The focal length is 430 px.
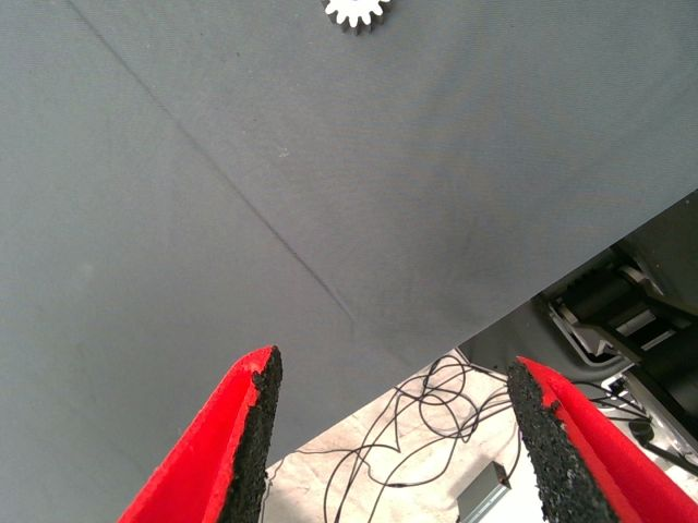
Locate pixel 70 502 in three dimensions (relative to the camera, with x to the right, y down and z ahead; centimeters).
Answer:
(-27.7, 23.0, 40.7)

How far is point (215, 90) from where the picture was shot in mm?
277

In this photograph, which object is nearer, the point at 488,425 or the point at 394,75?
the point at 394,75

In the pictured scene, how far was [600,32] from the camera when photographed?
0.825 feet

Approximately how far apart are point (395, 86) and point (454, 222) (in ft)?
0.322

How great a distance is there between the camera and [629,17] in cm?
24.8

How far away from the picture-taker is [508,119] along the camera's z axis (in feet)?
0.889

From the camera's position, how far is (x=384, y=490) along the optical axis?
4.808 ft

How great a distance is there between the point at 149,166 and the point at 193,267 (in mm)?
78

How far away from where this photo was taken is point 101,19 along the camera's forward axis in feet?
0.874

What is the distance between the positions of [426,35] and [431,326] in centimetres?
19.8

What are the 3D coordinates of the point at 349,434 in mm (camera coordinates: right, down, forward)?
(-23, 556, 1395)

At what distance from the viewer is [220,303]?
32.6 cm

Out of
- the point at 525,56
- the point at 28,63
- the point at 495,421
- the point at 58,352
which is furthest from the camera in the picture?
the point at 495,421

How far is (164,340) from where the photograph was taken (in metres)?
0.339

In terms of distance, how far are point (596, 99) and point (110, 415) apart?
0.447 m

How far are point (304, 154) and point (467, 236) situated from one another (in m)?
0.126

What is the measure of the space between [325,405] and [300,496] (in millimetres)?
1360

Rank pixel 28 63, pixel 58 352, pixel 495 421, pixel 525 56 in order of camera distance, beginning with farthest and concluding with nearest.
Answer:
pixel 495 421, pixel 58 352, pixel 28 63, pixel 525 56

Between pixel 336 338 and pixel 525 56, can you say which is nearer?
pixel 525 56

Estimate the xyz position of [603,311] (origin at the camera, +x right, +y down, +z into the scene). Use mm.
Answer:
(489, 90, 832)

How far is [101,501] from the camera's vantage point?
40.4cm

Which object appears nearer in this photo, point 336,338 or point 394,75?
point 394,75
